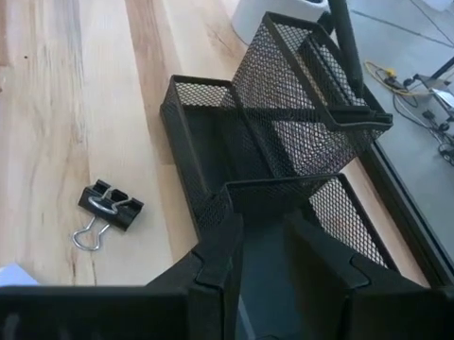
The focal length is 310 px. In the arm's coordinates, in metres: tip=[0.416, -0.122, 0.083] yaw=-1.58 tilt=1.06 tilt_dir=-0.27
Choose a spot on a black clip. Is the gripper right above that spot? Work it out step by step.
Black clip: pixel (106, 212)
Going straight down, the gripper lands at: (180, 293)
Error right in the picture ~ -0.051 m
Error up in the picture ~ 0.036 m
Picture right, in the arm's axes = (cos(yaw), sin(yaw)) = (cos(-1.58), sin(-1.58)) = (-0.009, -1.000)
Picture up, in the arm's axes = (-sin(yaw), cos(yaw)) = (1.000, -0.009)
Move = error right * picture right + error up * picture up = -0.051 * (-0.009, -1.000) + 0.036 * (1.000, -0.009) = (0.036, 0.051) m
Target = tip + move = (0.416, -0.122) + (0.036, 0.051) = (0.452, -0.071) m
Distance to move = sqrt(0.036**2 + 0.051**2) = 0.062 m
Lined up (within 0.02 m)? 0.062 >= 0.02, so no
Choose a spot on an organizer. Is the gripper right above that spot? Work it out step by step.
Organizer: pixel (272, 123)
Going straight down, the gripper lands at: (180, 293)
Error right in the picture ~ 0.037 m
Error up in the picture ~ 0.104 m
Picture right, in the arm's axes = (cos(yaw), sin(yaw)) = (cos(-1.58), sin(-1.58)) = (-0.009, -1.000)
Picture up, in the arm's axes = (-sin(yaw), cos(yaw)) = (1.000, -0.009)
Move = error right * picture right + error up * picture up = 0.037 * (-0.009, -1.000) + 0.104 * (1.000, -0.009) = (0.104, -0.038) m
Target = tip + move = (0.416, -0.122) + (0.104, -0.038) = (0.520, -0.160) m
Distance to move = sqrt(0.104**2 + (-0.038)**2) = 0.111 m
Lined up (within 0.02 m)? 0.111 >= 0.02, so no
